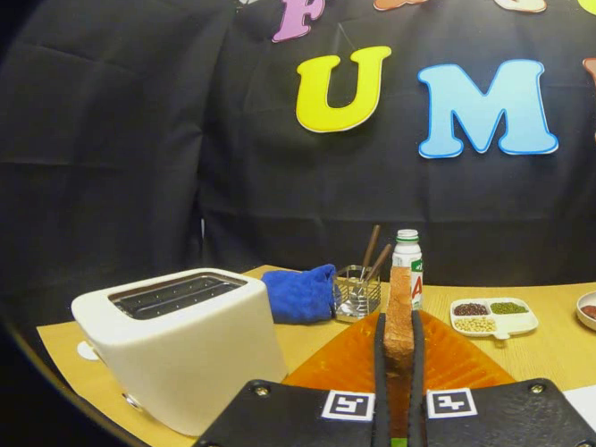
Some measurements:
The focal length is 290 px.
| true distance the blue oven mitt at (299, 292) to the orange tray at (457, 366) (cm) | 45.4 |
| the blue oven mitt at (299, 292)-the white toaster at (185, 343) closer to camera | white toaster |
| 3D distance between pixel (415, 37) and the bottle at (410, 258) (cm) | 72.3 |
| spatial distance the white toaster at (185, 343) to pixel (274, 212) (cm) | 71.8 |
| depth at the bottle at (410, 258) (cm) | 46.1 |
